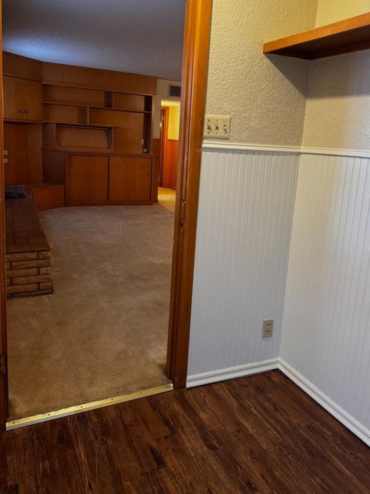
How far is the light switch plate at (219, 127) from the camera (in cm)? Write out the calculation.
Edges: (203, 127), (230, 127)
Actual size ≈ 12.6 cm
Size in pixels = 230 - 203 = 27 px
Focal length ≈ 380 px
Depth = focal length × actual size / size in pixels = 380 × 12.6 / 27 = 177.3 cm
